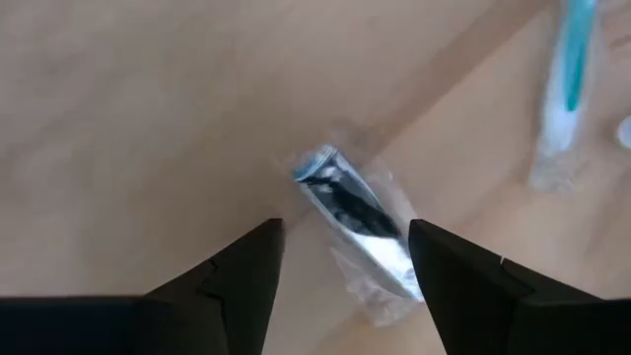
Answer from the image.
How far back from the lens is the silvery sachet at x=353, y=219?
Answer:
About 114 millimetres
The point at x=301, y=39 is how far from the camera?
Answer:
About 94 millimetres
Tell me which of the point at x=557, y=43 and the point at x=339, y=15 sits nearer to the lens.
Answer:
The point at x=339, y=15
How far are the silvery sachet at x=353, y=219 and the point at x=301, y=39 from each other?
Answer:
About 61 millimetres
